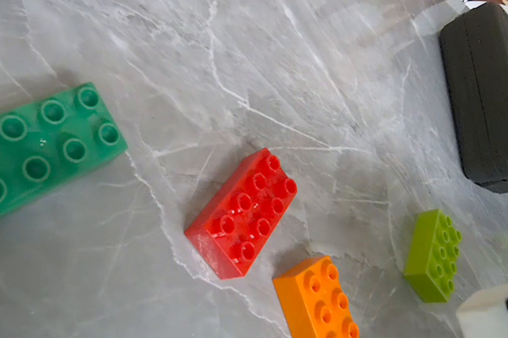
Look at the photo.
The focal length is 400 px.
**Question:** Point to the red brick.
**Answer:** column 241, row 214

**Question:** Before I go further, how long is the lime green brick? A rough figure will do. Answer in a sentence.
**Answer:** My estimate is 3 in.

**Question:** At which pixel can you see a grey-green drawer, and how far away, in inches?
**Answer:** No grey-green drawer in view, so I can't say.

